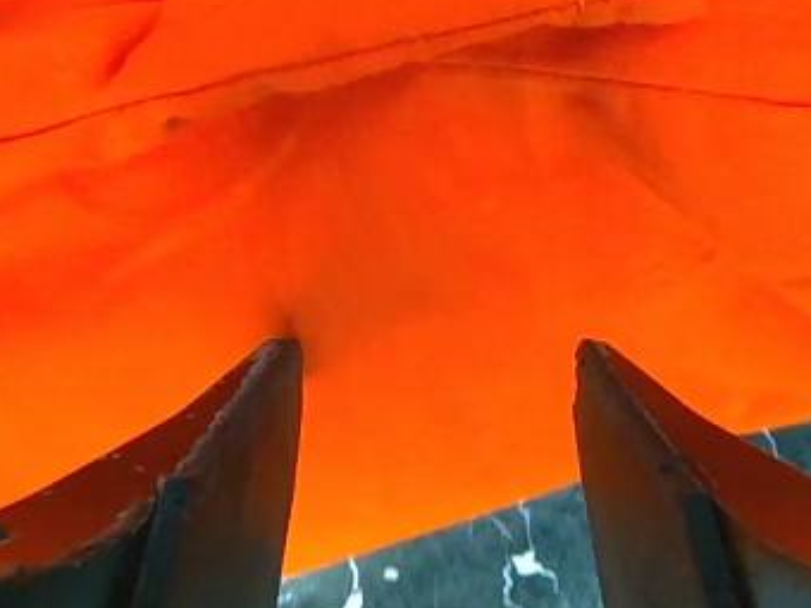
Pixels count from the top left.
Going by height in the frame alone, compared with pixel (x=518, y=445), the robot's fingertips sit higher.
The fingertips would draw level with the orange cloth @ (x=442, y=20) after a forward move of 3.3 cm.
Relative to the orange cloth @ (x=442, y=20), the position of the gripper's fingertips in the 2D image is lower.
